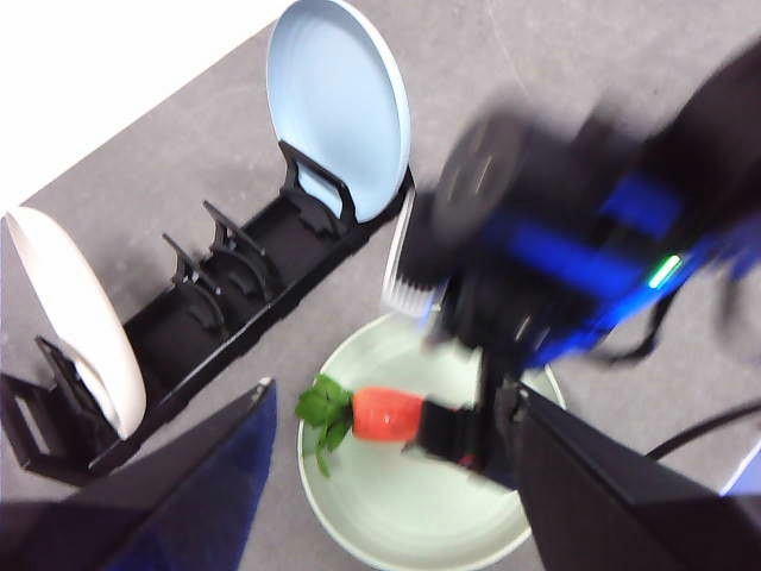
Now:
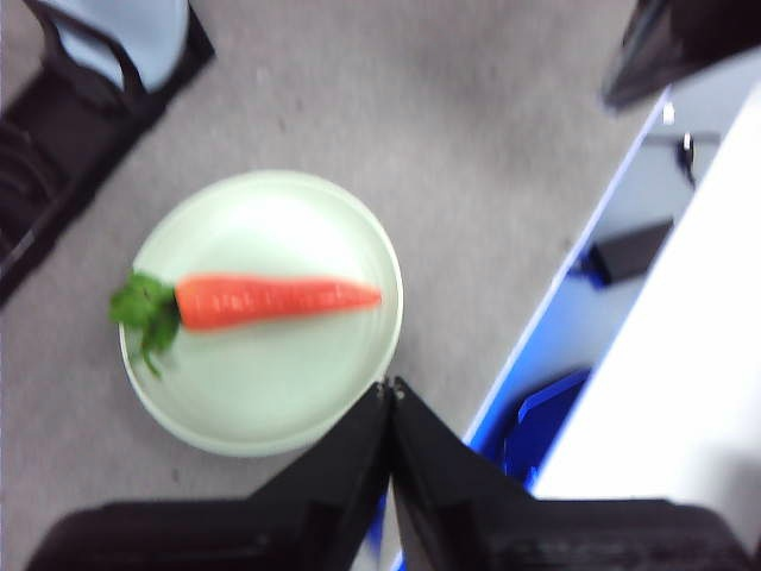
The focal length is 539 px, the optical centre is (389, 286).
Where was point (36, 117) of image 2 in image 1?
[266, 231]
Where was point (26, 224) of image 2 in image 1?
[243, 320]
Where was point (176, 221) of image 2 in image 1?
[362, 337]
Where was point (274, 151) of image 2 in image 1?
hidden
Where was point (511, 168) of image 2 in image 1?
[693, 335]
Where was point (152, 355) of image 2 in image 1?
[323, 452]
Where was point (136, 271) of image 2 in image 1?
[322, 375]
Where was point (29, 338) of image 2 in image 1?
hidden
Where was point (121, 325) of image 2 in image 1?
[302, 423]
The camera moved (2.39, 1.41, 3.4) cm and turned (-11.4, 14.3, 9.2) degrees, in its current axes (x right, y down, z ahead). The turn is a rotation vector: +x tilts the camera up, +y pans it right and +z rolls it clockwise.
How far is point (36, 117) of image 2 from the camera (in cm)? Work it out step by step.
Match in image 1: (266, 231)
Lens distortion: small
With the camera's turn undone = (266, 231) rotated by (11.4, -14.3, -9.2) degrees = (86, 143)
Parallax in x = 86 − 36 = 50 px
Pixels from centre = 86 − 389 = -303 px
Depth = (focal length × move right − pixels from centre × move ahead) ÷ parallax = (539 × 2.39 − (-303) × 3.4) ÷ 50 = (1288.21 − (-1030.2)) ÷ 50 = 2318.41 ÷ 50 = 46.4 cm
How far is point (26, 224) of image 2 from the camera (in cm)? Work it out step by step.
Match in image 1: (243, 320)
Lens distortion: small
With the camera's turn undone = (243, 320) rotated by (11.4, -14.3, -9.2) degrees = (83, 247)
Parallax in x = 83 − 26 = 57 px
Pixels from centre = 83 − 389 = -306 px
Depth = (focal length × move right − pixels from centre × move ahead) ÷ parallax = (539 × 2.39 − (-306) × 3.4) ÷ 57 = (1288.21 − (-1040.4)) ÷ 57 = 2328.61 ÷ 57 = 40.9 cm
